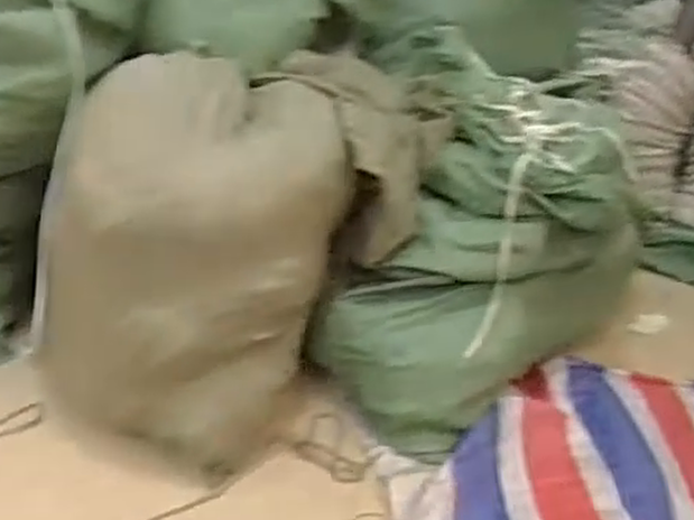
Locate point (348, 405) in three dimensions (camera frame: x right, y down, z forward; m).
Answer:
(0.002, 0.223, 1.297)

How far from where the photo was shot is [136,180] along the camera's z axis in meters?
1.051

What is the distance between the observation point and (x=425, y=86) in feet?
4.639

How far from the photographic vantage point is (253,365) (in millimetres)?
1164

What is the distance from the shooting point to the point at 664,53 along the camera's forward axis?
6.924 ft

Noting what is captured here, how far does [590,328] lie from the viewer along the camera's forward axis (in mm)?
1571

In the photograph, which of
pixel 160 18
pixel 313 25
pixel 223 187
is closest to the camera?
pixel 223 187

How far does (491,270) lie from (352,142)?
273mm

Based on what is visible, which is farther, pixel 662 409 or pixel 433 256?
pixel 662 409

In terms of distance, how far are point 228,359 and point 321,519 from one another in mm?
246

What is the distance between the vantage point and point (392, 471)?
119.9 cm

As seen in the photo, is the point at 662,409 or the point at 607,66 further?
the point at 607,66

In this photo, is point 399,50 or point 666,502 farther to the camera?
point 399,50

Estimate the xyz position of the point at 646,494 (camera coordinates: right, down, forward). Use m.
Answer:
(0.431, 0.338, 1.220)

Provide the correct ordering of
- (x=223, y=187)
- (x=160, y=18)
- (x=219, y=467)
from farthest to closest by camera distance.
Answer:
1. (x=160, y=18)
2. (x=219, y=467)
3. (x=223, y=187)

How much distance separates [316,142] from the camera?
1.171 meters

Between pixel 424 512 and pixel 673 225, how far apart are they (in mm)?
985

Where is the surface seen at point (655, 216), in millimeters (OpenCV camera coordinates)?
(671, -94, 1846)

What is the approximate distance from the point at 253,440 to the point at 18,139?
0.553 metres

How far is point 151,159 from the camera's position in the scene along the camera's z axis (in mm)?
1046

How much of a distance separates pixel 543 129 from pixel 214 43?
21.36 inches

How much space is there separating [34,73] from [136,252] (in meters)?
0.327

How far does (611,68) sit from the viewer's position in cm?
223.8
